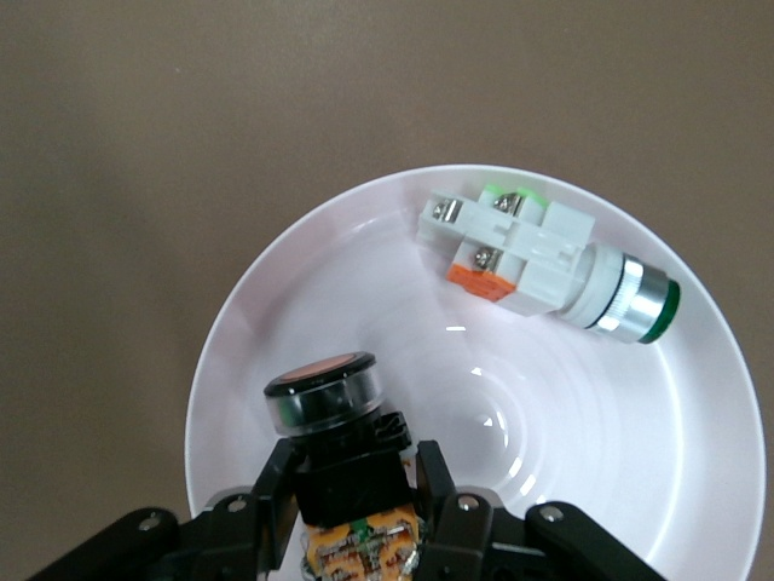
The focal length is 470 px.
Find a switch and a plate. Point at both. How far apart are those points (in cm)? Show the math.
Switch: at (323, 386), depth ≈ 13.3 cm
Plate: at (689, 484), depth ≈ 15.4 cm
Gap in the image plane ≈ 12.4 cm
Depth gap = 15.4 - 13.3 = 2.1 cm
Straight-line distance = √(gap in the image plane² + depth gap²) = √(12.4² + 2.1²) = 12.6 cm
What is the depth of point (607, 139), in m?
0.177
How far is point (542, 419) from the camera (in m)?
0.162
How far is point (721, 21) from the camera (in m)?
0.180
